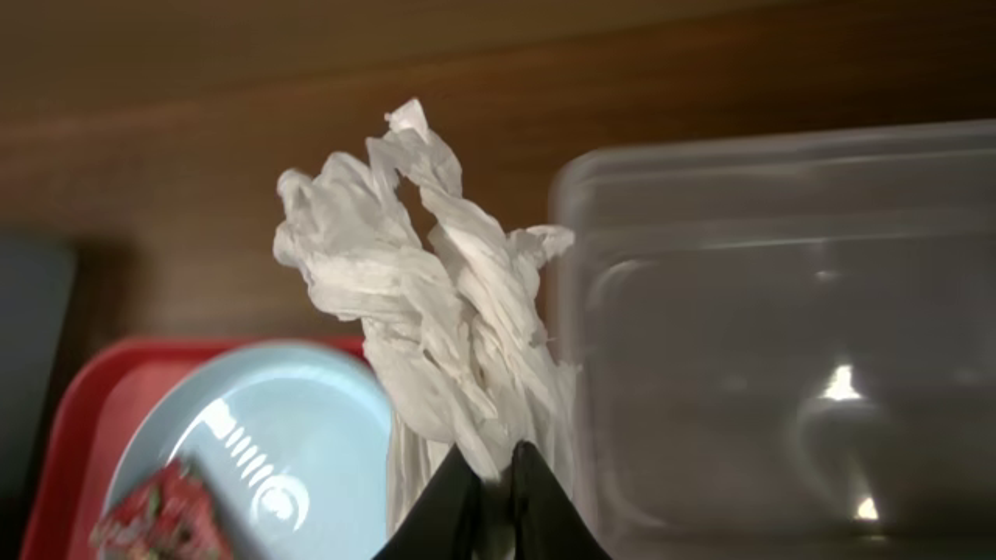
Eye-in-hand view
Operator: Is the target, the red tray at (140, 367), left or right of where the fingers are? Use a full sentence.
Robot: From the hand's current position, the red tray at (140, 367) is to the left.
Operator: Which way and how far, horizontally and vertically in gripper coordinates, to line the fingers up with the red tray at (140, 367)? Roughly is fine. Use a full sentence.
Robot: In the gripper's frame, pointing the fingers straight at the red tray at (140, 367) calls for a shift of 22 cm left and 11 cm down.
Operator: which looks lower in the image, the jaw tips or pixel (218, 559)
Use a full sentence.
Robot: Pixel (218, 559) is lower in the image.
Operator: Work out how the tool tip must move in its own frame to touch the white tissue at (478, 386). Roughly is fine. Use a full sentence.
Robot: To bring the fingertips to the white tissue at (478, 386), the gripper must move 0 cm left, 1 cm up and 1 cm forward.
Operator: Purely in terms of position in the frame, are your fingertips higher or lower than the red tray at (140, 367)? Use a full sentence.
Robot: In the frame, the fingertips appear lower than the red tray at (140, 367).
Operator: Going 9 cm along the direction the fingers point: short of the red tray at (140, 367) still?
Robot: Yes
